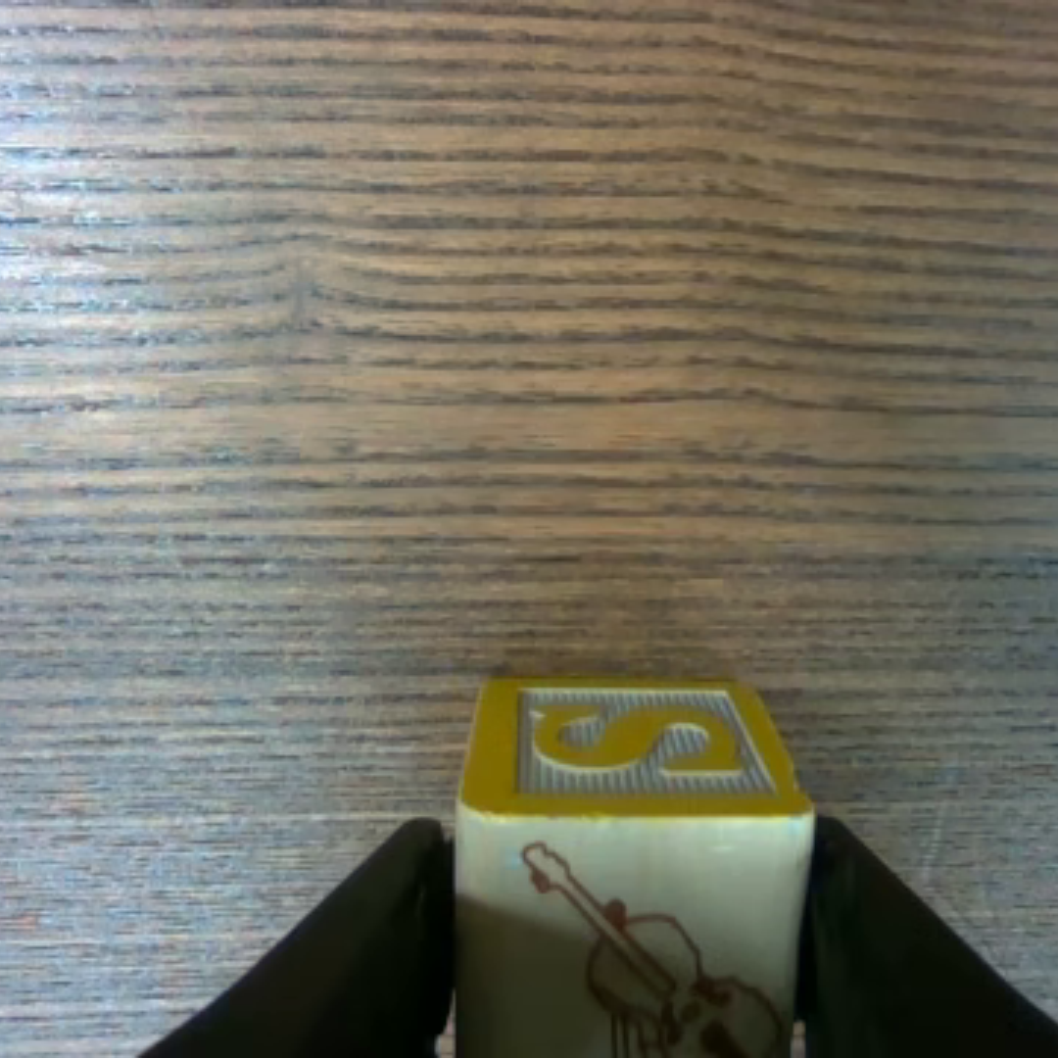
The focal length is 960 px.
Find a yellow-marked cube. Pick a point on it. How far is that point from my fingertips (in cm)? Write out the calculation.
Where the fingertips would meet: pixel (620, 869), depth ≈ 9.5 cm
Yellow-marked cube: pixel (633, 850), depth ≈ 7.7 cm
Forward = object depth - fingertip depth = 7.7 - 9.5 = -1.8 cm
Right of the fingertips ≈ 0.1 cm
Down from the fingertips ≈ -0.8 cm
Straight-line distance = √(forward² + right² + down²) = √((-1.8)² + 0.1² + (-0.8)²) = 2.0 cm
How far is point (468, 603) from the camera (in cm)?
10.3
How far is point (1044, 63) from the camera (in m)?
0.095
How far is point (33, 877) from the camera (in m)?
0.106
